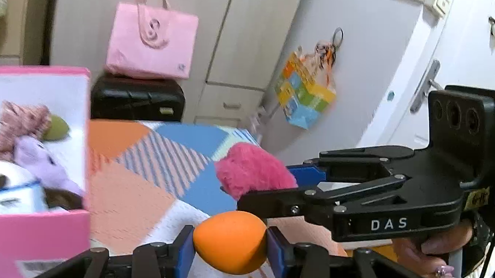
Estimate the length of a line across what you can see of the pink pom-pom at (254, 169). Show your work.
Actual span ≈ 3.4 cm
Opposite edges: (248, 143), (259, 190)
Span in the image = √((259 − 248)² + (190 − 143)²) = 48 px
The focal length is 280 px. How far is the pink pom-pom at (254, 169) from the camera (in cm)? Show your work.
Distance = focal length × actual span ÷ span in the image = 280 × 3.4 ÷ 48 = 19.8 cm
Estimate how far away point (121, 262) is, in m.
0.093
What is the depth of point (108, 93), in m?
0.859
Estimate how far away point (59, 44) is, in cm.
83.1
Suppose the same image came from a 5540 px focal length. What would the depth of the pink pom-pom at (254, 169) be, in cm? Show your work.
Distance = focal length × actual span ÷ span in the image = 5540 × 3.4 ÷ 48 = 392.4 cm
